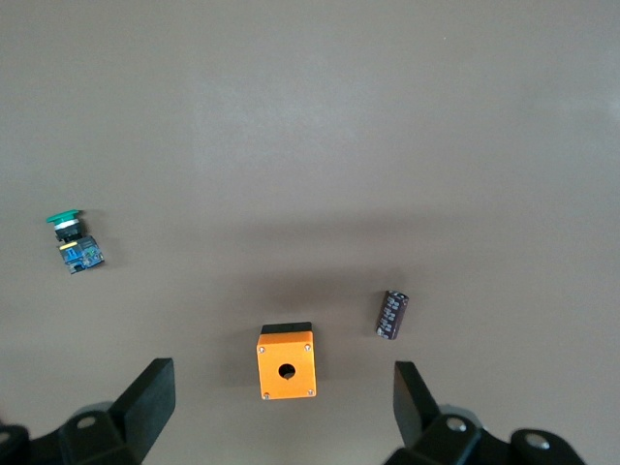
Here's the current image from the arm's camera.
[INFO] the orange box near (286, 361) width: 7 centimeters.
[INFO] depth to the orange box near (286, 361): 48 centimeters.
